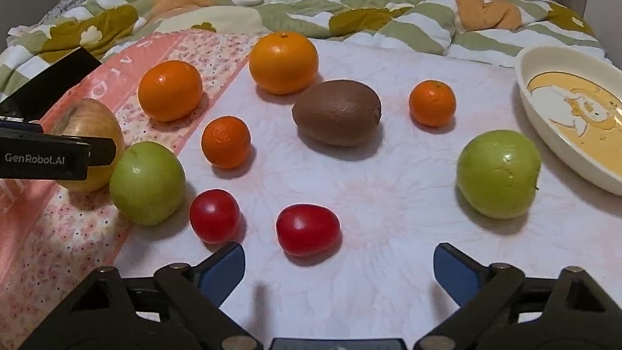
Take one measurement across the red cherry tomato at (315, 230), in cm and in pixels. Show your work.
True size ≈ 3.5 cm
Opposite edges: (277, 237), (340, 227)
Apparent size = sqrt((340 - 277)^2 + (237 - 227)^2) = 64 px
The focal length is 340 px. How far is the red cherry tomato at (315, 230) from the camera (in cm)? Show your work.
Distance from the camera = focal length * true size / apparent size = 340 * 3.5 / 64 = 18.6 cm
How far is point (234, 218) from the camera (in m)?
0.190
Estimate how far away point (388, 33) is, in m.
0.615
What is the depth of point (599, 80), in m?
0.290
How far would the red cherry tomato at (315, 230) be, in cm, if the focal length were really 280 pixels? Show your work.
Distance from the camera = focal length * true size / apparent size = 280 * 3.5 / 64 = 15.3 cm
